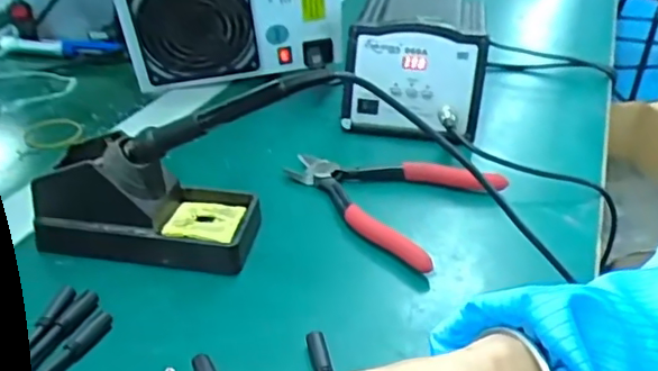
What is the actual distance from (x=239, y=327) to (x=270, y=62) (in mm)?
392

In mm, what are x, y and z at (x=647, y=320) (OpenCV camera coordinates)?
(146, 62, 300)

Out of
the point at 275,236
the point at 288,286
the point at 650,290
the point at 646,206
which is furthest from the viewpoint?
the point at 646,206

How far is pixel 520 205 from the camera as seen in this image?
0.544 metres

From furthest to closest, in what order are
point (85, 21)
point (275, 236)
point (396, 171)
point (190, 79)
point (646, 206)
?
point (646, 206) > point (85, 21) > point (190, 79) > point (396, 171) > point (275, 236)

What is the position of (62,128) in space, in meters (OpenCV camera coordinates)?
(-0.273, -0.058, 0.668)

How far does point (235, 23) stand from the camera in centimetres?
67.8

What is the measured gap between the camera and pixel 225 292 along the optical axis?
1.434 feet

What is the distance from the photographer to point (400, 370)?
0.829 ft

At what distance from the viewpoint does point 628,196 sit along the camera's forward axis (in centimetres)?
201.1

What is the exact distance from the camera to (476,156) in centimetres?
55.9

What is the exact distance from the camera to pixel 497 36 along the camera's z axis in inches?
68.55

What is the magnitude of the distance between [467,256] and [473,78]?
20.5 centimetres

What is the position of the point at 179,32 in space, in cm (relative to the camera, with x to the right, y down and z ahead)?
(-15.4, -15.7, 67.1)

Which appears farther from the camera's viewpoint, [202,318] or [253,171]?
[253,171]

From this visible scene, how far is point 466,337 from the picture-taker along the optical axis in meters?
0.308

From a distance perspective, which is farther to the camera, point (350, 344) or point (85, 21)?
point (85, 21)

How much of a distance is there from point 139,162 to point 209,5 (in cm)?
26.5

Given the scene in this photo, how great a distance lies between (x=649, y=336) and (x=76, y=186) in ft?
1.179

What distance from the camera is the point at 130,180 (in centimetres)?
45.1

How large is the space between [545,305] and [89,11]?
770 millimetres

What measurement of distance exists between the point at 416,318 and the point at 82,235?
0.239 m

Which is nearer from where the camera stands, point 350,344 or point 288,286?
point 350,344
